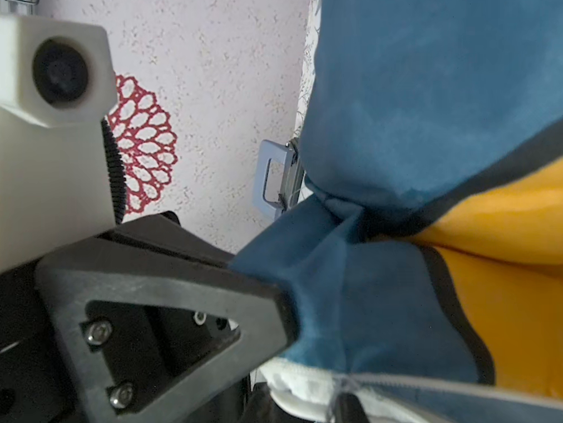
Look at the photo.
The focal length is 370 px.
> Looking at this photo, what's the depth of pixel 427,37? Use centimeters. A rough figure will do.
approximately 8 cm
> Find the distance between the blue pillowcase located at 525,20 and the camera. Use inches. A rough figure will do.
approximately 2 in
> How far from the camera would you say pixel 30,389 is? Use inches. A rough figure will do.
approximately 5 in
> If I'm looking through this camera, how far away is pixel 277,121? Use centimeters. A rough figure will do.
approximately 62 cm
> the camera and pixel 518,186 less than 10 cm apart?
yes
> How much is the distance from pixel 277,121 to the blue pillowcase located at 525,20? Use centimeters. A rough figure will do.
approximately 57 cm
